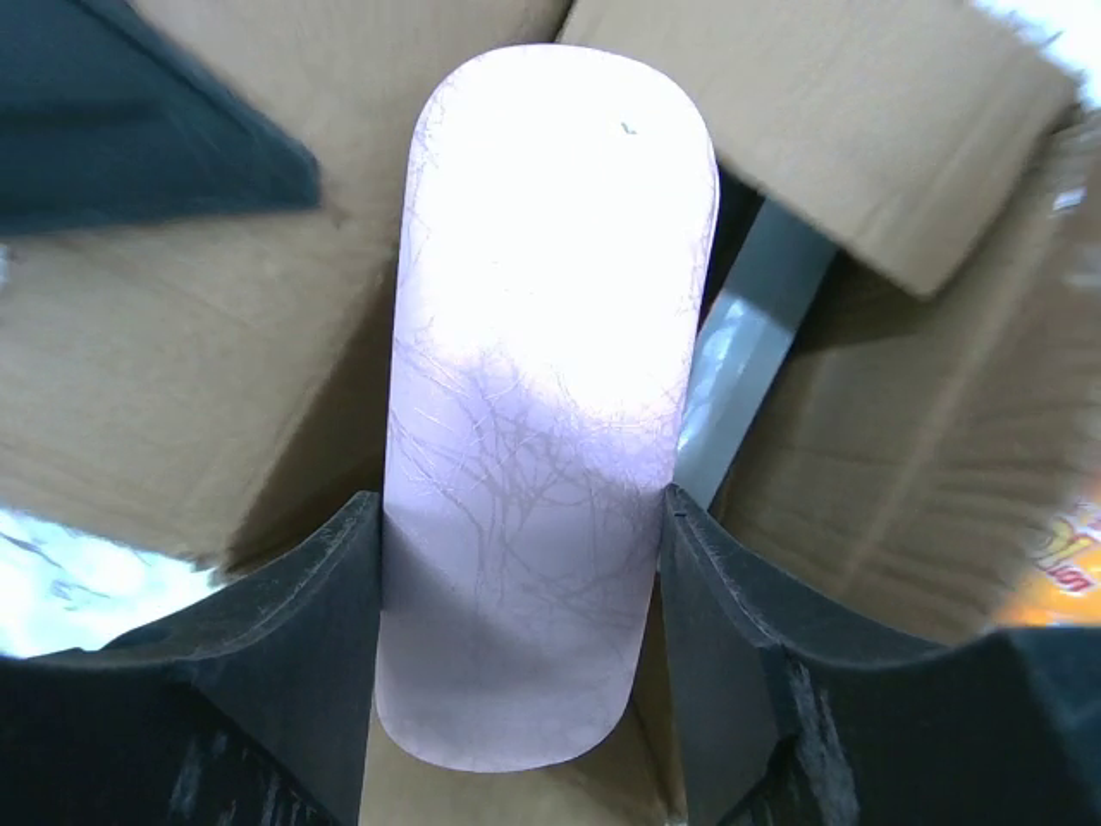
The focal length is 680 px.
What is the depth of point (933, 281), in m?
0.20
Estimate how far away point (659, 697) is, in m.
0.23
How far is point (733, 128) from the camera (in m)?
0.19
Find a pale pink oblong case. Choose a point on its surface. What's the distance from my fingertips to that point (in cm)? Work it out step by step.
Where the fingertips would meet: at (527, 506), depth ≈ 14.9 cm
Pale pink oblong case: at (542, 394), depth ≈ 12.8 cm
Forward = object depth − fingertip depth = 12.8 − 14.9 = -2.1 cm
Right of the fingertips ≈ 0.4 cm
Down from the fingertips ≈ -2.4 cm
Total distance = √(forward² + right² + down²) = √((-2.1)² + 0.4² + (-2.4)²) = 3.2 cm
